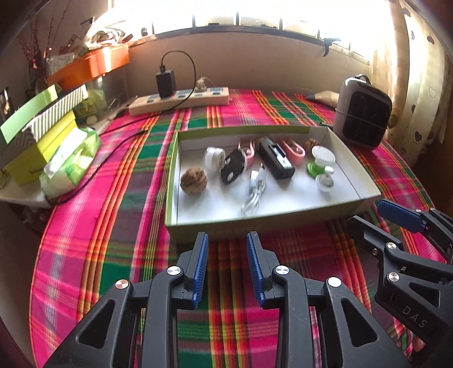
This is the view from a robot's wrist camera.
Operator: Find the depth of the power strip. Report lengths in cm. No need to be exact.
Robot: About 36 centimetres.
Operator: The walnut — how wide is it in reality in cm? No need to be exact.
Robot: About 3 centimetres.
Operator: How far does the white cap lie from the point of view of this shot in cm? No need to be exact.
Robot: About 20 centimetres.
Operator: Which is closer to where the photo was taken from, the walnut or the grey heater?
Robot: The walnut.
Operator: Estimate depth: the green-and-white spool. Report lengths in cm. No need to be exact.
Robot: About 19 centimetres.
